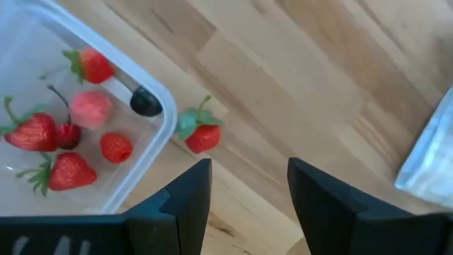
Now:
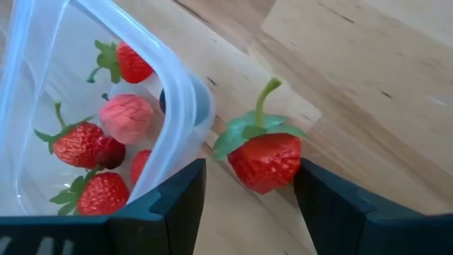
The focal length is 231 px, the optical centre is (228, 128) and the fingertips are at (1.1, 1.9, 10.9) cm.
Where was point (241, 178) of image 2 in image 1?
[190, 147]
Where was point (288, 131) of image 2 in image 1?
[216, 123]
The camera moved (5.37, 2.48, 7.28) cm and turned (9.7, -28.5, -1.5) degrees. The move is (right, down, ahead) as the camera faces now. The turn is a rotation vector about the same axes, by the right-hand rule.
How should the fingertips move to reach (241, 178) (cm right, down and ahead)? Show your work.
In image 1: (190, 147)
Lens distortion: small
Corrected for the turn = (190, 147) rotated by (-9.7, 28.5, 1.5) degrees = (308, 190)
Shift in x = 308 − 241 = 67 px
Pixels from centre = 308 − 228 = 80 px
Depth = (focal length × move right − pixels from centre × move ahead) ÷ shift = (231 × 5.37 − 80 × 7.28) ÷ 67 = (1240.47 − 582.4) ÷ 67 = 658.07 ÷ 67 = 9.8 cm
Right of the camera = (x − centre x) × depth ÷ focal length = (241 − 228) × 9.8 ÷ 231 = 0.6 cm
Down from the camera = (y − centre y) × depth ÷ focal length = (178 − 128) × 9.8 ÷ 231 = 2.1 cm
From the fingertips = (right, down, depth) − fingertips = (0.6, 2.1, 9.8) − (1.1, 1.9, 10.9) = (-0.5, 0.2, -1.1) cm
Would closing now pinch that exact spot? yes
